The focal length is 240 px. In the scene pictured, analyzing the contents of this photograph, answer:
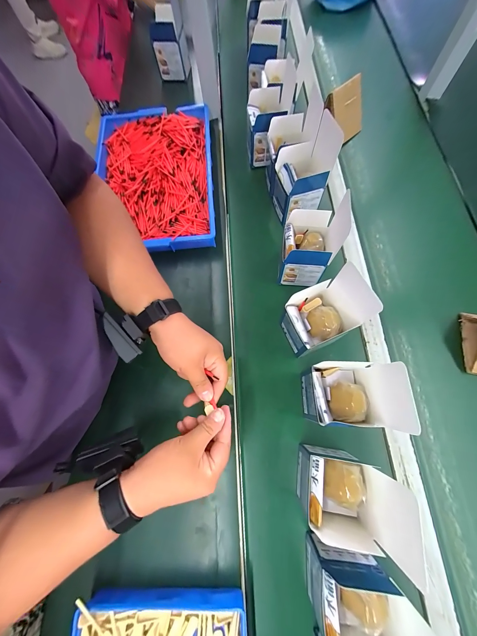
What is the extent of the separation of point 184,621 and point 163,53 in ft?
4.019

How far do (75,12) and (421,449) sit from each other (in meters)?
1.474

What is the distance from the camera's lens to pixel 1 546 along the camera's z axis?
22.2 centimetres

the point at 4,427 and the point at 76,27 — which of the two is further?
the point at 76,27

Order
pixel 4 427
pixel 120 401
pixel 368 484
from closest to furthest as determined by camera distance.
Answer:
pixel 4 427
pixel 368 484
pixel 120 401

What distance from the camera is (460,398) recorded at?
1212 millimetres

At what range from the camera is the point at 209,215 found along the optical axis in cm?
53.8

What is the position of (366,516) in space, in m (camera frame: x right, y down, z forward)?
(0.169, 0.262, 0.311)

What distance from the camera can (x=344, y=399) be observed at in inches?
13.73

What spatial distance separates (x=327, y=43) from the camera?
917mm

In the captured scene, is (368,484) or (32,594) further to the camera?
(368,484)

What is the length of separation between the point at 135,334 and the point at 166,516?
0.318 m

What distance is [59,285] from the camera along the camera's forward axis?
222 mm

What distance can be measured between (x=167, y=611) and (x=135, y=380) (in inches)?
12.89

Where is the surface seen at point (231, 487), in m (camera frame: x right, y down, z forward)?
(-0.011, 0.281, 0.392)

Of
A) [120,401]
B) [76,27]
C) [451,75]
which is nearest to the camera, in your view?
[120,401]

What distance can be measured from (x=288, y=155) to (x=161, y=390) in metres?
0.546

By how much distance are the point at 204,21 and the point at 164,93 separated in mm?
310

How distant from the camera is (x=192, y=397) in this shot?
0.336m

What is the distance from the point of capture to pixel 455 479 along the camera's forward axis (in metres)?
1.077

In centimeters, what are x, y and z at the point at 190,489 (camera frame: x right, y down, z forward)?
(-5.4, 19.2, 26.4)

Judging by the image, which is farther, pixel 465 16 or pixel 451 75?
pixel 451 75

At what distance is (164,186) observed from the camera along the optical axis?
1.871 feet
